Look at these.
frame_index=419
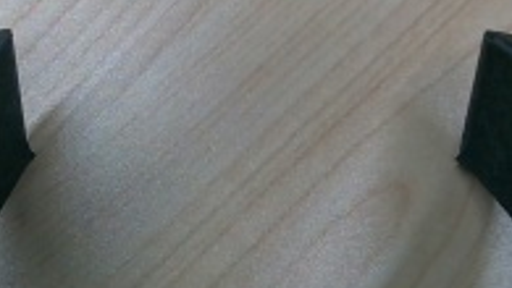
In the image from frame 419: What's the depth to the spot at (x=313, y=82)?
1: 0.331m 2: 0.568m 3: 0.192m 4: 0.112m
4: 0.112m

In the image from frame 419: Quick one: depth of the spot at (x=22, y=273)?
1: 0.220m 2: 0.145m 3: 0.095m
3: 0.095m

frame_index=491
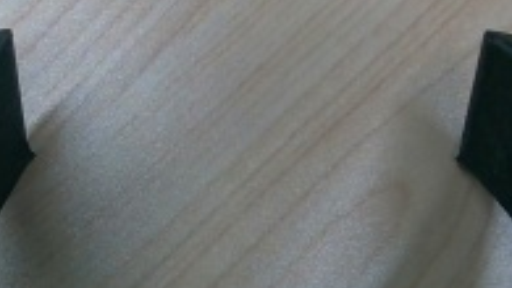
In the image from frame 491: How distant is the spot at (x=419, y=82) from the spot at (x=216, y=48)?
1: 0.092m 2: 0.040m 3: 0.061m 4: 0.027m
2: 0.040m

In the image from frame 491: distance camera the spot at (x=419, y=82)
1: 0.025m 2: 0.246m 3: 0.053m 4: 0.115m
4: 0.115m

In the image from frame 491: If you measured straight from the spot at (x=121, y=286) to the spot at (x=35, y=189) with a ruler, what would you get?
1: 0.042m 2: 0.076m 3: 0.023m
3: 0.023m

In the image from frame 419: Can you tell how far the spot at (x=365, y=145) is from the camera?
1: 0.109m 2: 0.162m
1: 0.109m

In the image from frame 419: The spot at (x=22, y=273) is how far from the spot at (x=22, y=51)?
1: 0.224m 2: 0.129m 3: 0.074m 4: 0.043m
4: 0.043m

